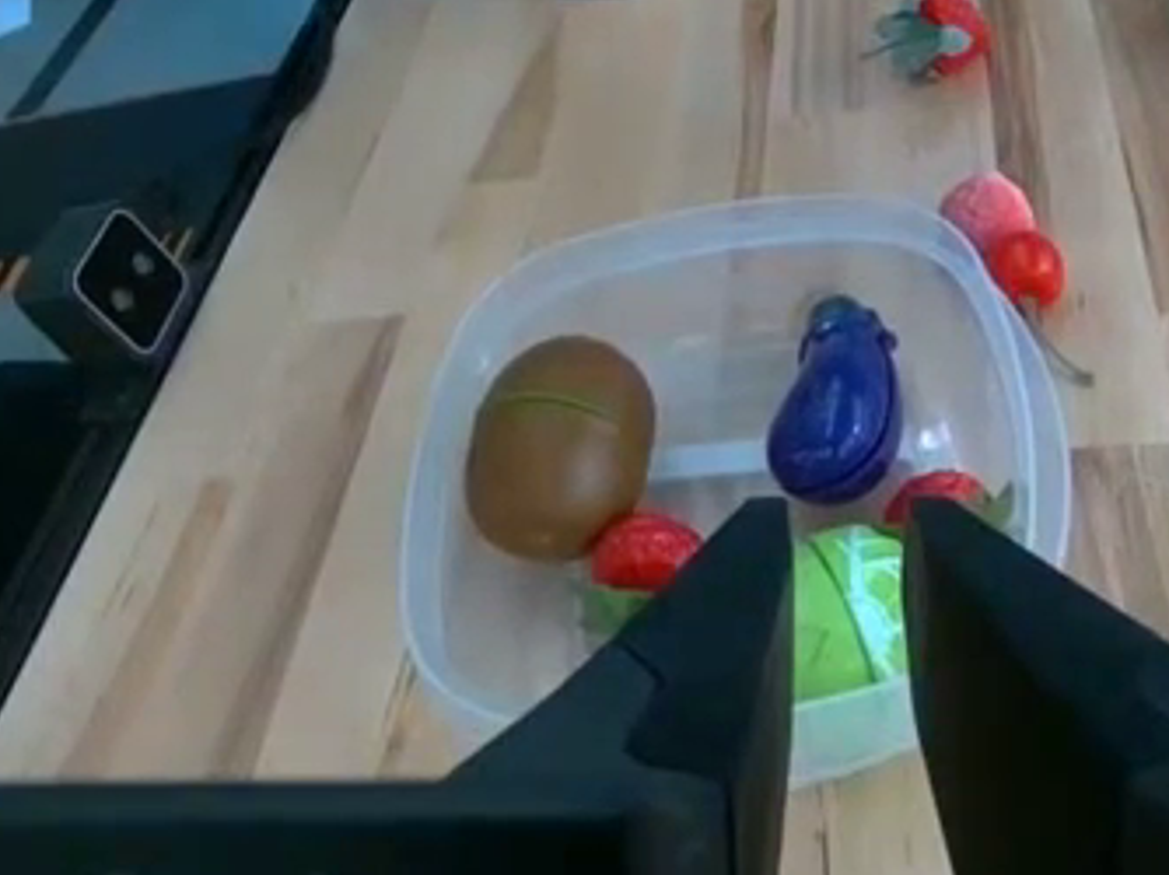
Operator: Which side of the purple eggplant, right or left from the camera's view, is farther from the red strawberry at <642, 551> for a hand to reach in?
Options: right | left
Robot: right
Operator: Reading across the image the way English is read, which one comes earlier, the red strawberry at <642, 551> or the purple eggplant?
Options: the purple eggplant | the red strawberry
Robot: the red strawberry
